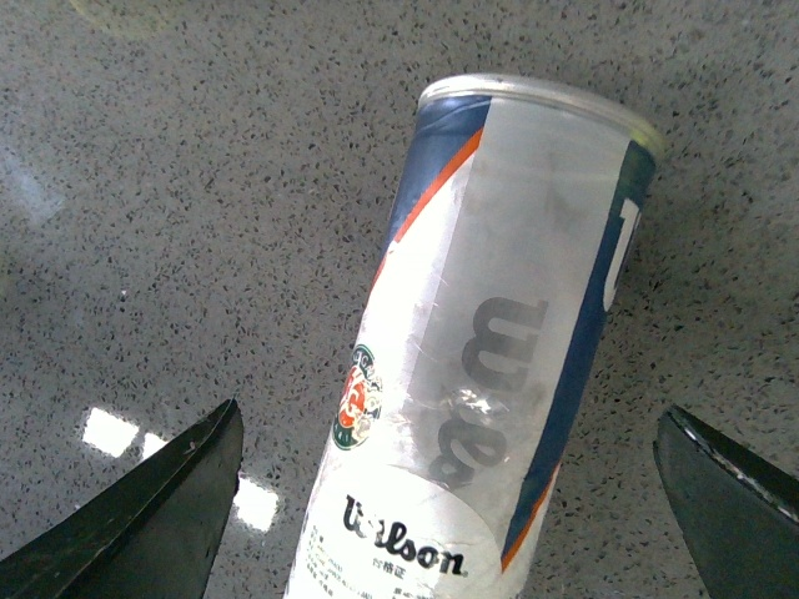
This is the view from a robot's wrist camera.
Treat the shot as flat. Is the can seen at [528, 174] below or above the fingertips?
above
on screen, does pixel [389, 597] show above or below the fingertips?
below
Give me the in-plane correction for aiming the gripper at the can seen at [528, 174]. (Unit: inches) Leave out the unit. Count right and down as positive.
0.9, -1.5
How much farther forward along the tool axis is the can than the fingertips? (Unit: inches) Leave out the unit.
1.6
